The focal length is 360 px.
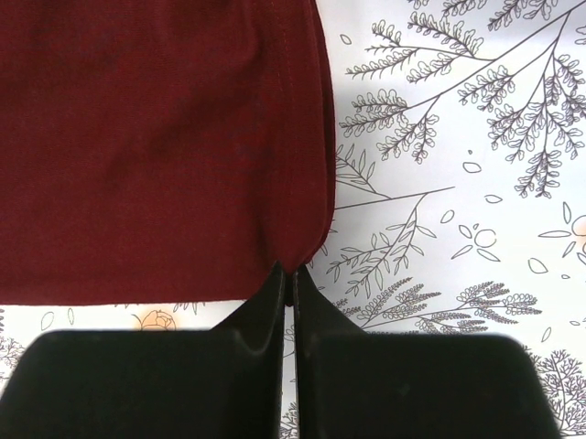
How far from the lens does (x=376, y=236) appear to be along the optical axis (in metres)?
0.146

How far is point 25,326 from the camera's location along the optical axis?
0.174 metres

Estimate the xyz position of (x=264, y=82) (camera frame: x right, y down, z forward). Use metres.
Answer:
(-0.011, -0.051, 0.130)

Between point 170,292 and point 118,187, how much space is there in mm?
50

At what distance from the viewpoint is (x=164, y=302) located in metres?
0.161

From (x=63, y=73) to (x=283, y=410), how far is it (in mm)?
140

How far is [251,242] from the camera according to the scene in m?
0.147

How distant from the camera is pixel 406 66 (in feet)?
0.422

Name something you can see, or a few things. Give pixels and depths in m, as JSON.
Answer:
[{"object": "maroon cloth", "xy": [156, 137], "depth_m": 0.137}]

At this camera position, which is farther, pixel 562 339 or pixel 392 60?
pixel 562 339

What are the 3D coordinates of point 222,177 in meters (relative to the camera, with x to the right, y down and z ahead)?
(-0.028, -0.018, 0.141)

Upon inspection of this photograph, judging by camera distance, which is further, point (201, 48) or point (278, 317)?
point (201, 48)

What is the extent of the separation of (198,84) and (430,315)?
13.1cm

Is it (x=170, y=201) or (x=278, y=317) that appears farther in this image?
(x=170, y=201)

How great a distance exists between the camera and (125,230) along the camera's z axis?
0.150 meters

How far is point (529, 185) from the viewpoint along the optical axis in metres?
0.135

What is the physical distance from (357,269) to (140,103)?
0.350 feet

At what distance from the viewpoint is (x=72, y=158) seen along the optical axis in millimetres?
142
